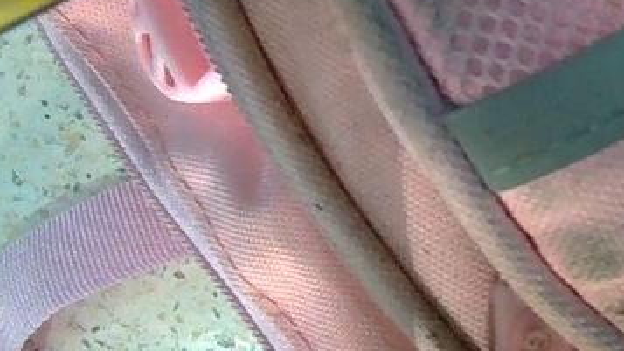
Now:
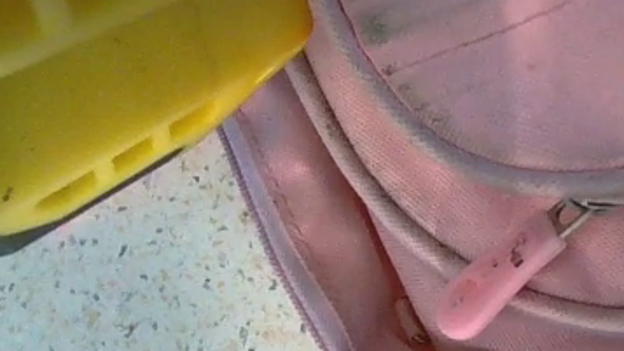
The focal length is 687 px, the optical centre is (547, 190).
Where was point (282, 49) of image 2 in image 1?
moved
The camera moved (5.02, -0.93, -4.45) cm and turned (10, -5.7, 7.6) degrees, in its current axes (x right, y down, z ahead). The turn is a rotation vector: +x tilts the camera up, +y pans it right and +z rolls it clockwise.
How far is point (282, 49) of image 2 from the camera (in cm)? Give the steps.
In image 1: it moved, so can't triangulate
Estimated depth ≈ 12.1 cm
